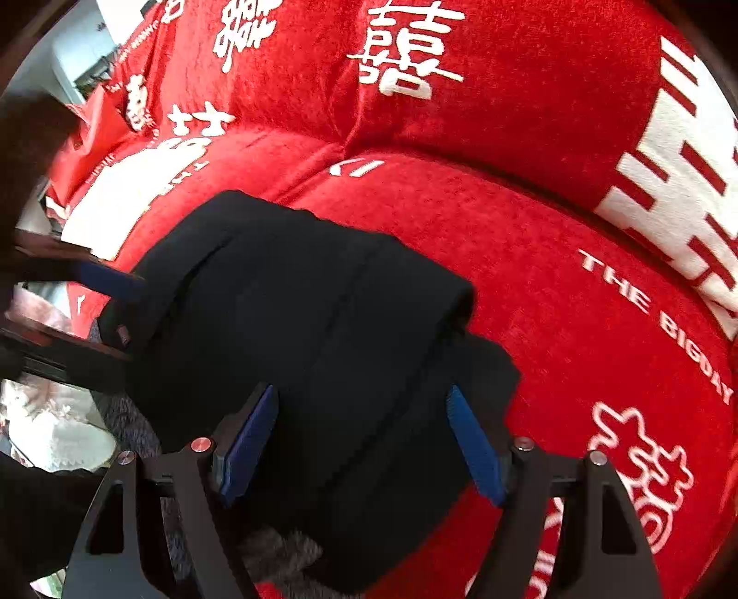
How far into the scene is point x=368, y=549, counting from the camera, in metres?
0.092 metres.
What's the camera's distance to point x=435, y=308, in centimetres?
12.4 centimetres.
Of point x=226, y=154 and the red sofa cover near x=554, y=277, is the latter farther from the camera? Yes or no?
No.
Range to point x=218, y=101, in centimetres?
I'd say 40.0 centimetres.
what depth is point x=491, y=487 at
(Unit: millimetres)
64 millimetres, roughly.
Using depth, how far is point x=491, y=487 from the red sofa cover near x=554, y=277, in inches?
Close to 7.6 inches.
